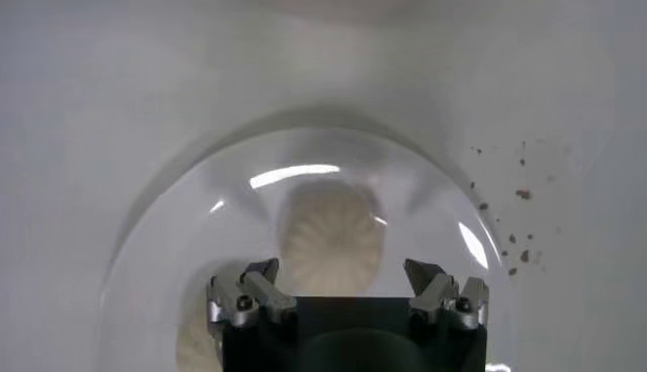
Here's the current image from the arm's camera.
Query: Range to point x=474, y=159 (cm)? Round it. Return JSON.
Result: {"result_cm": 29}
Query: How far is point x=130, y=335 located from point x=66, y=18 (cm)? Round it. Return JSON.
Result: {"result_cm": 25}
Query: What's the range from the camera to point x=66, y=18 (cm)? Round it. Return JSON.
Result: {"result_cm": 25}
